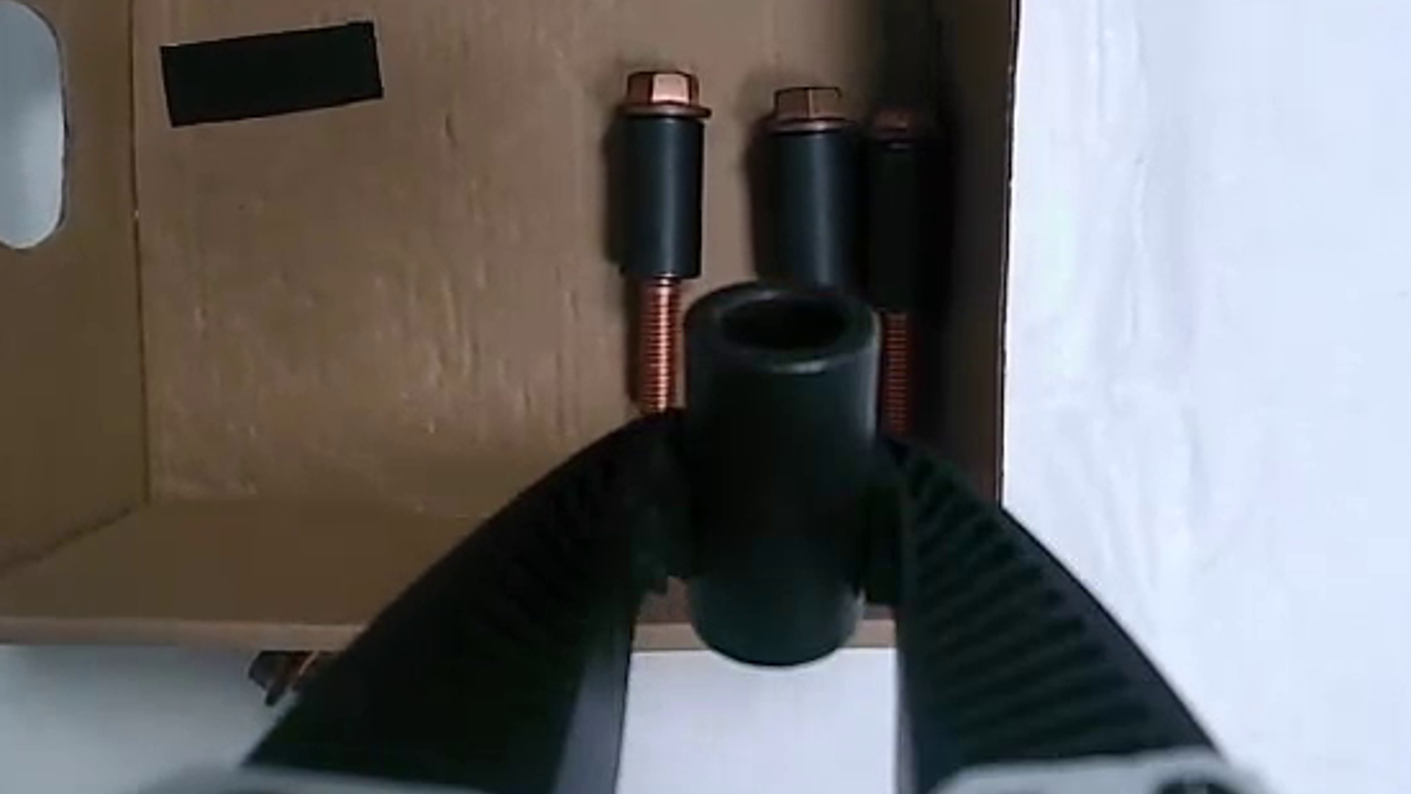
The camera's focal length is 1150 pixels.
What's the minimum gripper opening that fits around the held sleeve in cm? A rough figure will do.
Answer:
2 cm.
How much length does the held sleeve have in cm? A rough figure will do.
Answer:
4 cm.
